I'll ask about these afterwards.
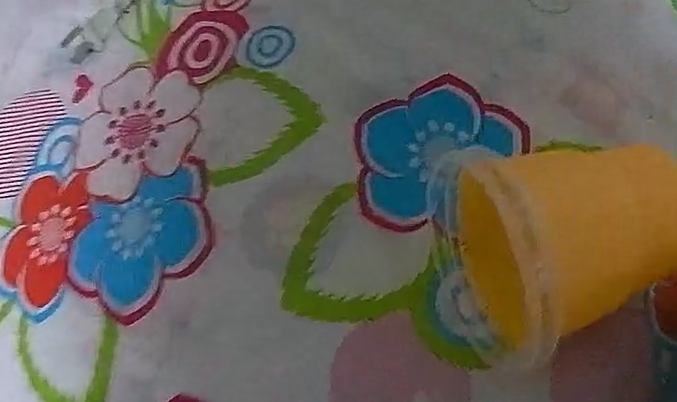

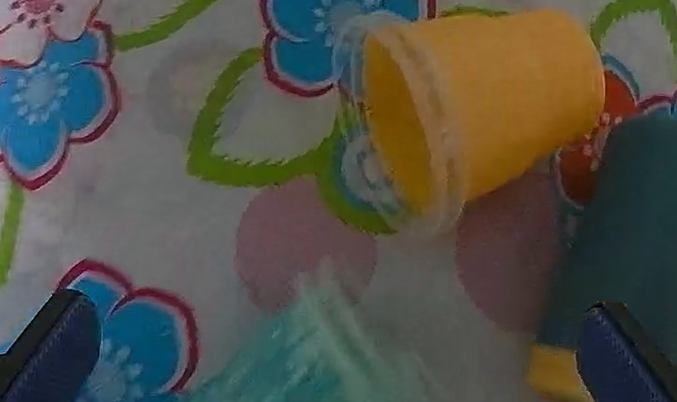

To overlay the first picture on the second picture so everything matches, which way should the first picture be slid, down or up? up
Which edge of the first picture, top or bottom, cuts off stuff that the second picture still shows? bottom
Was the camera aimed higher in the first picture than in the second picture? yes
